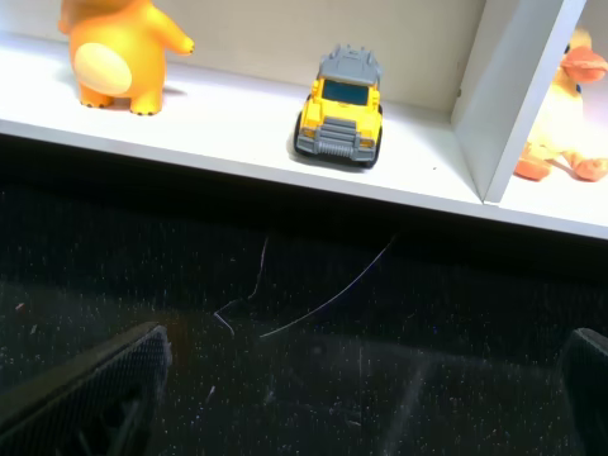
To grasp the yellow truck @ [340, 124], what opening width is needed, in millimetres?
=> 54 millimeters
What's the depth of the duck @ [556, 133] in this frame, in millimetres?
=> 340 millimeters
